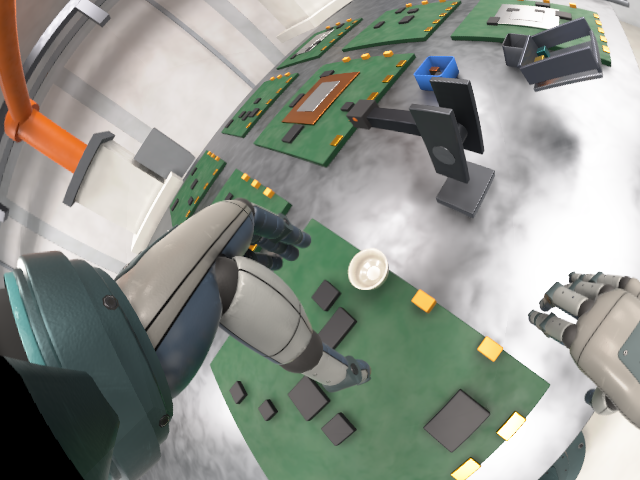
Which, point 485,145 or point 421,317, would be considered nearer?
point 421,317

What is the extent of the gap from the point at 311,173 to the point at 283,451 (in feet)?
2.006

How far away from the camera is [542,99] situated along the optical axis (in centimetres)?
29.2

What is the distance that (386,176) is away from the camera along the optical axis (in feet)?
1.509

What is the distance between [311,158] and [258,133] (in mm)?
503

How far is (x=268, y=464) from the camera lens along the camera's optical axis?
1.024ft

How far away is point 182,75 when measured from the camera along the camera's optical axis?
1.963 m

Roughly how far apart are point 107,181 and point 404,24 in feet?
6.286

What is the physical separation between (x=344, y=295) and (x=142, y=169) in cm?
171.4

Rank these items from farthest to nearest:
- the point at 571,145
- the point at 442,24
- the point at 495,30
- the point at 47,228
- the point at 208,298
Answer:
the point at 47,228 > the point at 442,24 > the point at 495,30 > the point at 571,145 > the point at 208,298

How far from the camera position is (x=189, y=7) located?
155.4 centimetres

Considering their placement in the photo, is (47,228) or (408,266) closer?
(408,266)

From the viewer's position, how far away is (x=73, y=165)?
3.434ft

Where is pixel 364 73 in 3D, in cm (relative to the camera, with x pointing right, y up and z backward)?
(14.3, 53.4, -65.7)

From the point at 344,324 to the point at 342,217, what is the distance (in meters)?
0.216

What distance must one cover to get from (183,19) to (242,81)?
1.099m

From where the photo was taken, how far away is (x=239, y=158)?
968 millimetres

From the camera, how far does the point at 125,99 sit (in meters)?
1.710

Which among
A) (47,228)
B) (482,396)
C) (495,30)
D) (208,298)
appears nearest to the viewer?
(208,298)

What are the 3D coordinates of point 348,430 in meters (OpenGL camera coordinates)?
(0.040, -0.265, -0.270)

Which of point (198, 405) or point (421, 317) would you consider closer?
point (421, 317)

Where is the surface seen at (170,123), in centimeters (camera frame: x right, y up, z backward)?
(-163.9, 127.7, -214.8)

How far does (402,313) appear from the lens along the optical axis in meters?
0.319
